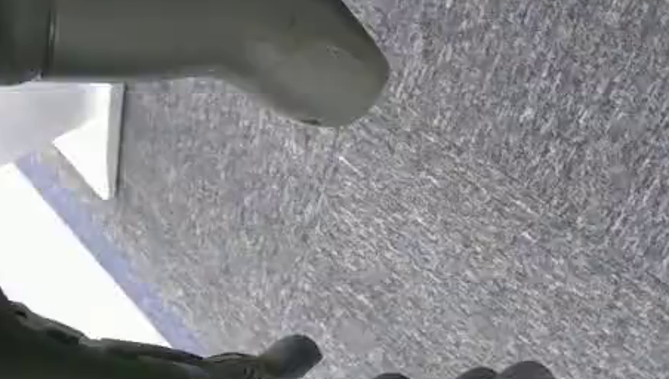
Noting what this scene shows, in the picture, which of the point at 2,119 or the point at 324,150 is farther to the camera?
the point at 2,119

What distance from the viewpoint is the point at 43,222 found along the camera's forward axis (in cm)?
153.1

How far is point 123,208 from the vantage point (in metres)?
1.331

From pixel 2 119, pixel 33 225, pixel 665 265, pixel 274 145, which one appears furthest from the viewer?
pixel 33 225

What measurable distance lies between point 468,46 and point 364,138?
0.194 metres

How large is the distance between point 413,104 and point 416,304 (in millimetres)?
259

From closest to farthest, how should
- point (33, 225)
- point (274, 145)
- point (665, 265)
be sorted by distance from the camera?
point (665, 265) < point (274, 145) < point (33, 225)

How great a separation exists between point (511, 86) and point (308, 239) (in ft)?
1.322

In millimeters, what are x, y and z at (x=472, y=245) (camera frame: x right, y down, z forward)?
(163, 65, 739)

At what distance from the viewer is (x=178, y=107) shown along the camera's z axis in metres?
1.122

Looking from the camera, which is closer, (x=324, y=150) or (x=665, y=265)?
(x=665, y=265)

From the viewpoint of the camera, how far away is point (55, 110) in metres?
1.261

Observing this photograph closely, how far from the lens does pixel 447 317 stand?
0.791 metres

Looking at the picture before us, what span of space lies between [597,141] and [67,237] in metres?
1.270

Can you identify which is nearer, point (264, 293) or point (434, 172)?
point (434, 172)

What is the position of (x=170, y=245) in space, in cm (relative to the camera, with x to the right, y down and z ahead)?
(-30.5, 10.7, 123.1)

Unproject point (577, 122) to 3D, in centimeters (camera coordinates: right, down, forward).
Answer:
(23.8, -6.6, 61.3)

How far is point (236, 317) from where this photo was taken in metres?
1.132

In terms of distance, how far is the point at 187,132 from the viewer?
3.665 feet

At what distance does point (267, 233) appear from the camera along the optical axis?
101.3 centimetres

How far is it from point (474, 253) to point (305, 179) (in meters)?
0.288

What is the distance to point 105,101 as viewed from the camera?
1.279m

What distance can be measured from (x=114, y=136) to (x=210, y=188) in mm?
323
